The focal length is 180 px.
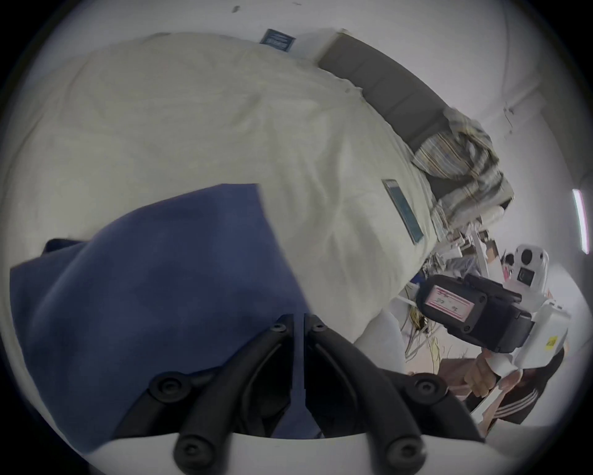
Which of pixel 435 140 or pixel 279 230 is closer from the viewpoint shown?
pixel 279 230

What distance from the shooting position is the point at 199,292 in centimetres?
11.6

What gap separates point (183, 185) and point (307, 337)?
155 millimetres

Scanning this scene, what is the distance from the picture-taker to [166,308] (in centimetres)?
9.8

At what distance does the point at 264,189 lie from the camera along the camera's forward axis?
176mm

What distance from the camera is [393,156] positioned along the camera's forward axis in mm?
446

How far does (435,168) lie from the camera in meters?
0.447

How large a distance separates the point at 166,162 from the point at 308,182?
0.529 feet

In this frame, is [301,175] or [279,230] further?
[301,175]

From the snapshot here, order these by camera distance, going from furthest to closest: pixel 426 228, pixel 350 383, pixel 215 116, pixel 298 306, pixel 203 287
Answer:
1. pixel 426 228
2. pixel 215 116
3. pixel 298 306
4. pixel 203 287
5. pixel 350 383

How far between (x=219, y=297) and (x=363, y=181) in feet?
0.980

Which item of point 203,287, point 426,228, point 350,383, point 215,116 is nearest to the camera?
point 350,383

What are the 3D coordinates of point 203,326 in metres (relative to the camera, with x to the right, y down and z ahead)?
(-0.070, 0.066, 0.108)

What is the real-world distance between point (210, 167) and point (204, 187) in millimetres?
26

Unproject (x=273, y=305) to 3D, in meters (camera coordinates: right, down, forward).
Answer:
(-0.020, 0.055, 0.138)

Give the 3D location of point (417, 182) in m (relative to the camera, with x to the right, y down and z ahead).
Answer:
(0.391, -0.180, 0.468)

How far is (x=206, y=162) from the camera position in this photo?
0.152 m

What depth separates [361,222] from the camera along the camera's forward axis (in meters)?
0.247

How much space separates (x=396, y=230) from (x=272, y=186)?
0.260 meters

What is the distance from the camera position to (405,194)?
0.397 metres

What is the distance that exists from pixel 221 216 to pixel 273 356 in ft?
0.387

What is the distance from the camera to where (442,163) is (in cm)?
42.6

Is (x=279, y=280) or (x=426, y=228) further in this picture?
(x=426, y=228)
